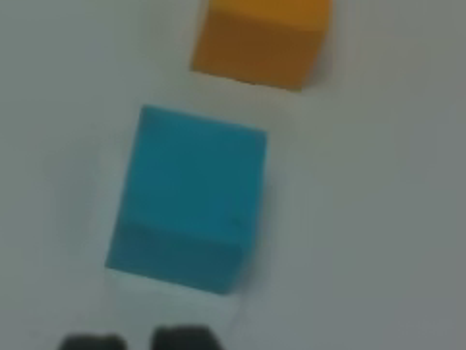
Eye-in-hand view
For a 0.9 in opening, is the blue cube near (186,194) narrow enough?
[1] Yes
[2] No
[2]
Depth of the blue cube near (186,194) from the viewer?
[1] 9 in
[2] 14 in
[2]
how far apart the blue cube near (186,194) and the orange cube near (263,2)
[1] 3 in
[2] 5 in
[1]
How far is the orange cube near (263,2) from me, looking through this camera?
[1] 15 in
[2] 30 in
[1]
